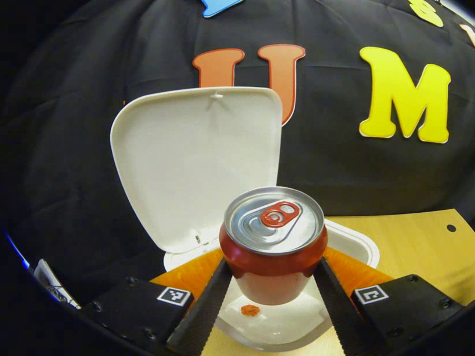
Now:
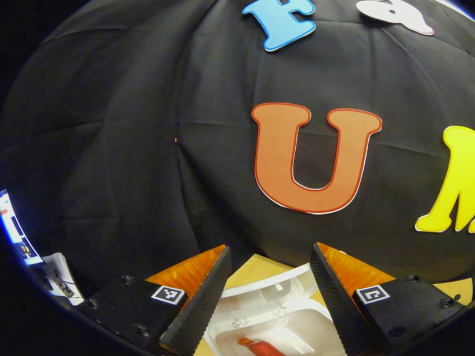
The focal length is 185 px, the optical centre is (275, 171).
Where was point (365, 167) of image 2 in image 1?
[297, 85]
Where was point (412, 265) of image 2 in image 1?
[377, 179]
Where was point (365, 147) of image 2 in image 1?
[293, 69]
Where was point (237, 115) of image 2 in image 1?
[179, 68]
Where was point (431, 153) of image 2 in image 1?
[353, 67]
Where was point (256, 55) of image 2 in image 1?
[196, 22]
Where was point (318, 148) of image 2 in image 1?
[253, 76]
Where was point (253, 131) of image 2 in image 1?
[195, 76]
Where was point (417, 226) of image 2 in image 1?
[362, 131]
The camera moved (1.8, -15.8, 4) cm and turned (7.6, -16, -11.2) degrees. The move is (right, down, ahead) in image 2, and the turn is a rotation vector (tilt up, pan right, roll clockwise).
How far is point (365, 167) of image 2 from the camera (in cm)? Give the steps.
In image 1: (297, 85)
Lens distortion: too large to triangulate
Estimated depth ≈ 37.7 cm
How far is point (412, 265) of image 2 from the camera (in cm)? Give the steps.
In image 1: (377, 179)
Lens distortion: too large to triangulate
Estimated depth ≈ 35.4 cm
